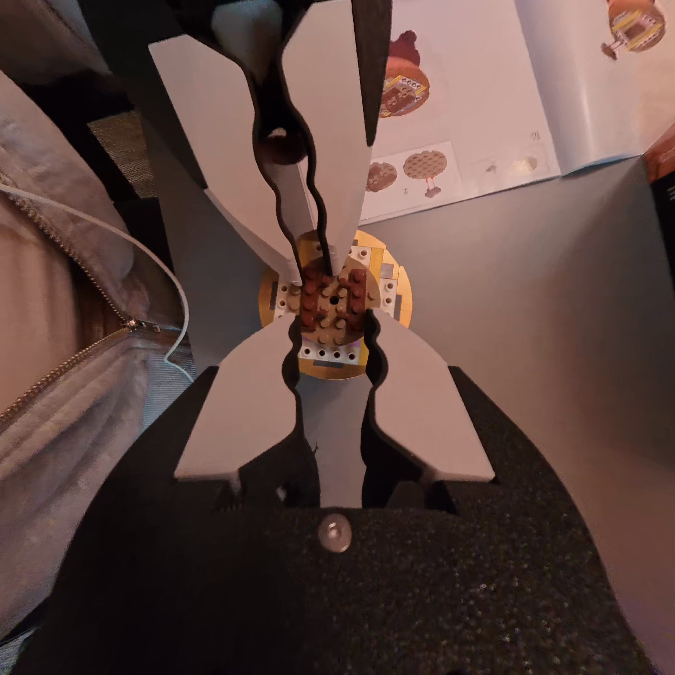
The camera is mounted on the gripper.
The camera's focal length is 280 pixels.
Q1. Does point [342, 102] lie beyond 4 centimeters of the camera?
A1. Yes.

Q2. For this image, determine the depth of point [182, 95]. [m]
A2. About 0.094 meters from the camera.

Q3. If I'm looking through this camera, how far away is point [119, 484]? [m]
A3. Approximately 0.060 meters.

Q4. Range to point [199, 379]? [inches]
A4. Maybe 3.4 inches.

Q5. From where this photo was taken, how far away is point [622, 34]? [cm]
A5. Depth: 21.7 centimeters.

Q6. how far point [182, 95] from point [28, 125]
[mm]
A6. They're about 92 millimeters apart.

